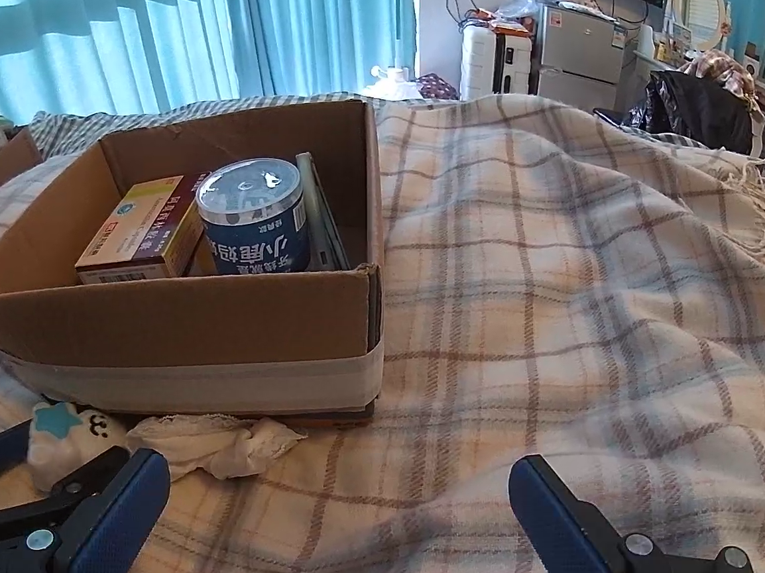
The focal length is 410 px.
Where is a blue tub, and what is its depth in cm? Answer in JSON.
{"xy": [254, 218], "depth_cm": 19.9}
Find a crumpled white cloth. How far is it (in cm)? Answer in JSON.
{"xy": [223, 442], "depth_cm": 19.3}
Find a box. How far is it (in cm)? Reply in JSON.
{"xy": [183, 342], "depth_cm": 15.7}
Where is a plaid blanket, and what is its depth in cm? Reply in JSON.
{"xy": [574, 322], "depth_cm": 22.1}
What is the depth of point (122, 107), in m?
1.04
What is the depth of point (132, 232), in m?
0.24
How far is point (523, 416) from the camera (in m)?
0.19
